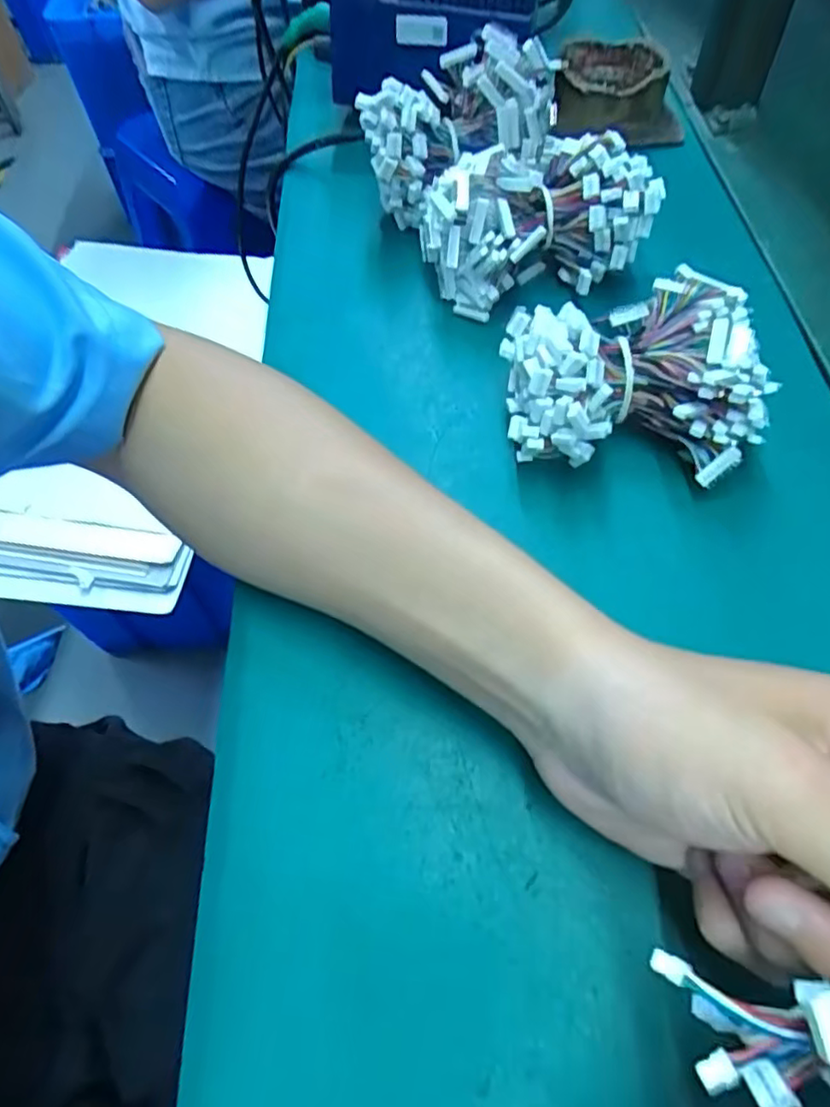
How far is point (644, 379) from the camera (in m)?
0.283
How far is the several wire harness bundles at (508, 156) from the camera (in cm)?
37.1
